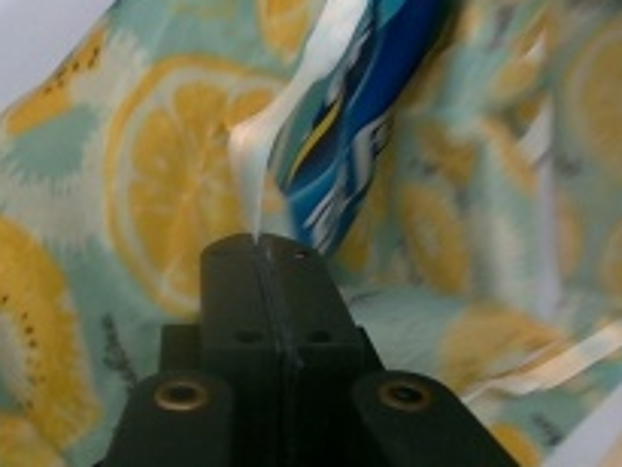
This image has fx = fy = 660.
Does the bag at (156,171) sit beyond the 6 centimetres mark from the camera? yes
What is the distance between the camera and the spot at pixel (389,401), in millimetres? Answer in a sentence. The estimated depth of the spot at pixel (389,401) from the camera is 73 millimetres.
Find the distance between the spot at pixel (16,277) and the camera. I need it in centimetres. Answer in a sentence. Along the camera's viewing axis, the spot at pixel (16,277) is 13.9 centimetres out.
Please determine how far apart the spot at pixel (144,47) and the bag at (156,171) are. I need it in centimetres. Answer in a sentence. A string stretched from the spot at pixel (144,47) to the bag at (156,171) would measure 3.2 centimetres.
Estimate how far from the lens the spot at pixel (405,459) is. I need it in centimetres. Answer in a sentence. The camera is separated from the spot at pixel (405,459) by 6.3 centimetres.
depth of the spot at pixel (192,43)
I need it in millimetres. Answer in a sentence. The distance from the camera to the spot at pixel (192,43) is 152 millimetres.
